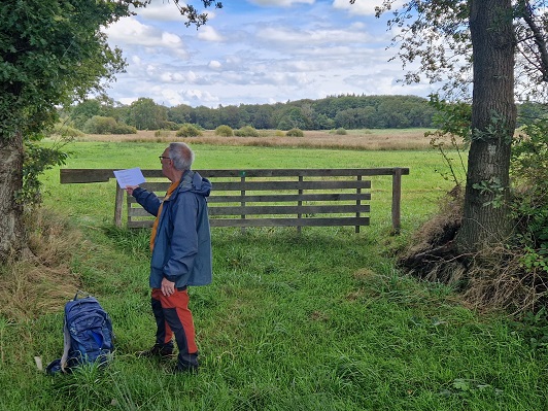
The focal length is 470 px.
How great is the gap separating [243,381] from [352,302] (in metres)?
2.06

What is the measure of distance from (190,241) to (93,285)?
8.85 feet

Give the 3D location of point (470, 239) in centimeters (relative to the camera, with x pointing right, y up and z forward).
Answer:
(231, -41, 581)

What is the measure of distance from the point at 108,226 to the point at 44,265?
261 cm

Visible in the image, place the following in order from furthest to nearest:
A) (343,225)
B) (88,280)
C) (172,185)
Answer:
(343,225), (88,280), (172,185)

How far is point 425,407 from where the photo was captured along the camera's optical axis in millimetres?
3290

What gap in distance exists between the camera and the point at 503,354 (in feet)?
13.2

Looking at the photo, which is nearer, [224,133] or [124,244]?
[124,244]

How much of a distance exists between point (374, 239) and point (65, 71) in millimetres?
5913

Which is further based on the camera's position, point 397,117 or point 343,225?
point 397,117

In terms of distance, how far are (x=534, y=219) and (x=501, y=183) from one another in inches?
23.8

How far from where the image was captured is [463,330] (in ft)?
14.5

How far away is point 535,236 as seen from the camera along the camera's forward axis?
5.08m

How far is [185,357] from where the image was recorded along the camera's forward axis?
3583mm

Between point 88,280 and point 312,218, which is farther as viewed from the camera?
point 312,218

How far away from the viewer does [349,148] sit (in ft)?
131

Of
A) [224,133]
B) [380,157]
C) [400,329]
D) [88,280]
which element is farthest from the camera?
[224,133]

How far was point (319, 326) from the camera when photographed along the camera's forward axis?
458 cm

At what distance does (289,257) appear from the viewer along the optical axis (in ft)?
23.6

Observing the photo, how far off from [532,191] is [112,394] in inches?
182

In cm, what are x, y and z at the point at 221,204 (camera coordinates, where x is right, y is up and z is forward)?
(-102, 2, 897)

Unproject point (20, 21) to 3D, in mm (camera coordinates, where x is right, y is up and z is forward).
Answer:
(-2664, 1935, 4649)

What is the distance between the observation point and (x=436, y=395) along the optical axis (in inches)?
135
